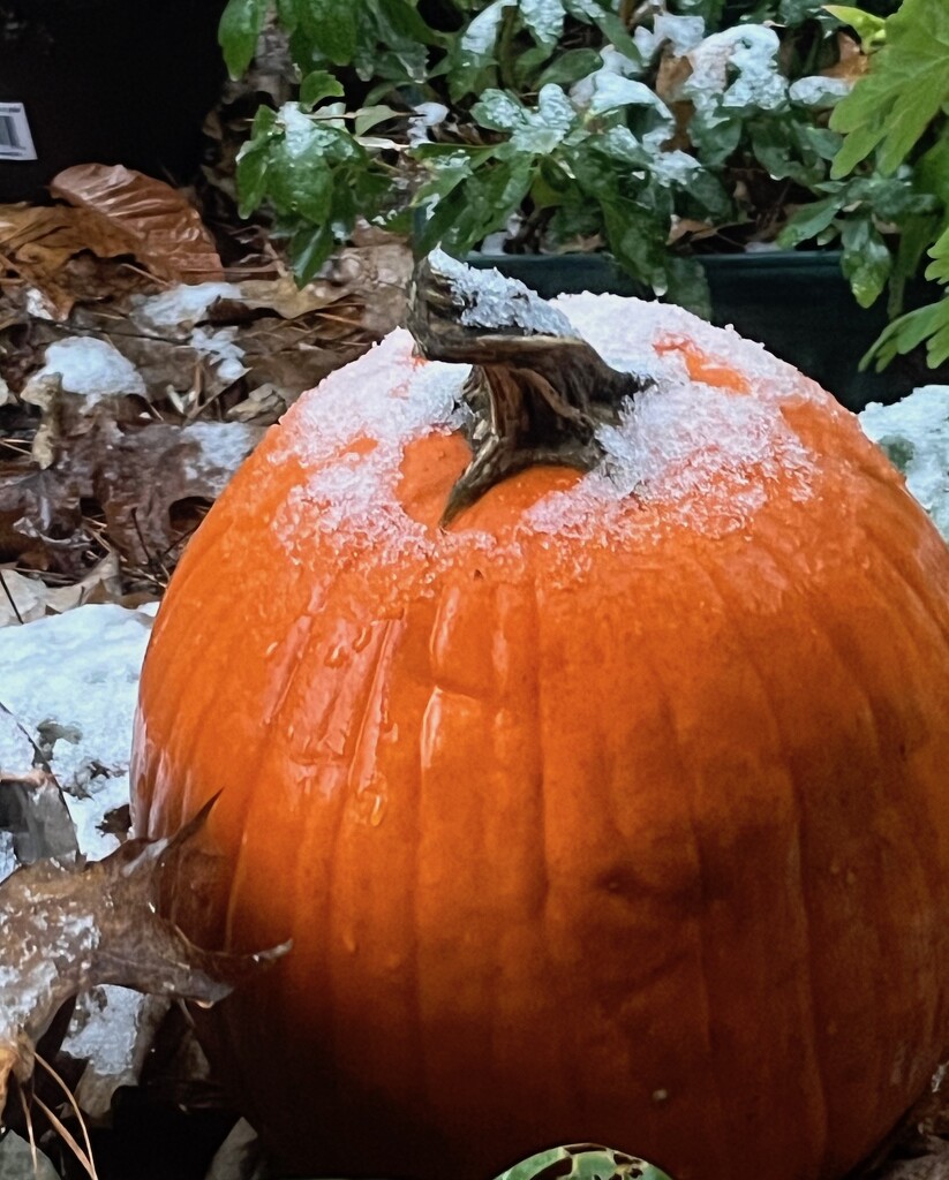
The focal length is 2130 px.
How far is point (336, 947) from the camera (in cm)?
63.5
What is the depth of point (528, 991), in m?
0.62
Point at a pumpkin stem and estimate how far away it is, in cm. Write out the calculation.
Pixel: (512, 373)
Endpoints: (430, 255), (581, 470)
Size in pixels = sqrt((581 - 430)**2 + (470 - 255)**2) = 263 px
Physical size ~ 7.6 cm
Depth = focal length * physical size / size in pixels = 2130 * 7.6 / 263 = 61.6 cm
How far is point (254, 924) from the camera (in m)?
0.65
